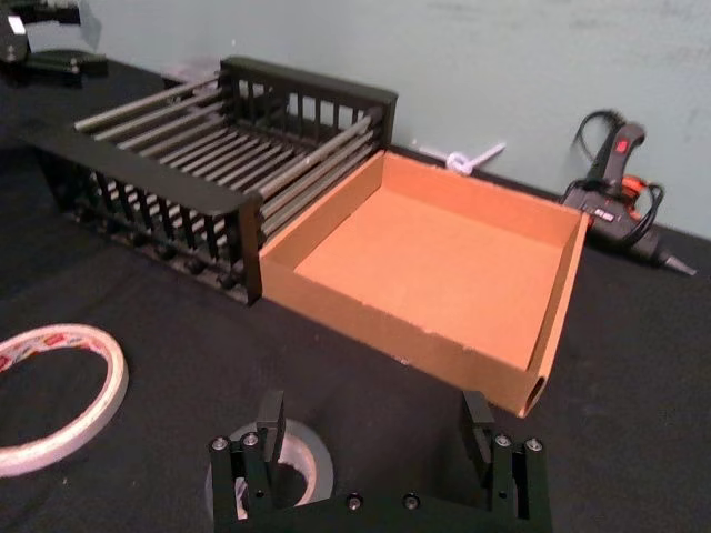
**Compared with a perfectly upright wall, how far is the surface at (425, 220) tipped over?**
90°

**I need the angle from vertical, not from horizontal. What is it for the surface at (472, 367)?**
1°

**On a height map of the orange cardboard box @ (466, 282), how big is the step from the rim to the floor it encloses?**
3.8 cm

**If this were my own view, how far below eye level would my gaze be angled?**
40°

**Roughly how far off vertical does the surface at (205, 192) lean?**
89°

